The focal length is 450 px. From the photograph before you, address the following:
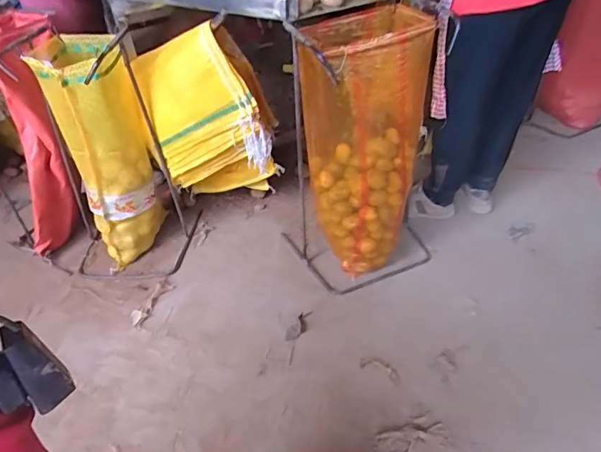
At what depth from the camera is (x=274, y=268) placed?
145.8 cm

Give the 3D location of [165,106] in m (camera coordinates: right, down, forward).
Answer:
(-0.406, -0.356, 1.353)

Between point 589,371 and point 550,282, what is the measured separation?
290 millimetres

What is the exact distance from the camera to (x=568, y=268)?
142.7 centimetres

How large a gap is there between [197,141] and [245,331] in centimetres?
58.5

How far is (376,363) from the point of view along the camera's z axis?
1.182 meters

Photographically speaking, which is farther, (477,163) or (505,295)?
(477,163)

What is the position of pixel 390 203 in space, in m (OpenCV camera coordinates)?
(0.251, -0.063, 1.282)

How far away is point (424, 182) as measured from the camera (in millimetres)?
1494

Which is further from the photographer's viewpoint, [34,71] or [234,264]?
[234,264]

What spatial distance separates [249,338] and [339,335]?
10.19 inches

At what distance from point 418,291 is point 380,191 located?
34.7 cm

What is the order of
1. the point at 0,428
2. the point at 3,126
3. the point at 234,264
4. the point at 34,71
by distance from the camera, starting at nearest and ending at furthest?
the point at 0,428
the point at 34,71
the point at 234,264
the point at 3,126

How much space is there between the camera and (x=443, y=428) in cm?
105.3

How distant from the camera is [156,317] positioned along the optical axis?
133.7 centimetres

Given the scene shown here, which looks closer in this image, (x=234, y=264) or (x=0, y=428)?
(x=0, y=428)

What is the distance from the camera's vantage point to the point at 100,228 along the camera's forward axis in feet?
4.897

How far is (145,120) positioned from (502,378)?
1.232 metres

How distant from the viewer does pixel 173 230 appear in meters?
1.635

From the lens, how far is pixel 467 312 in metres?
1.310

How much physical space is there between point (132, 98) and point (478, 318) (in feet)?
3.915

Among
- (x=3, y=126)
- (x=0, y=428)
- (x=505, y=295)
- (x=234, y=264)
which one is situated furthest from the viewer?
(x=3, y=126)

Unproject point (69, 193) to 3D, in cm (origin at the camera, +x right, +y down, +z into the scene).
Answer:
(-79.7, -11.3, 154.2)
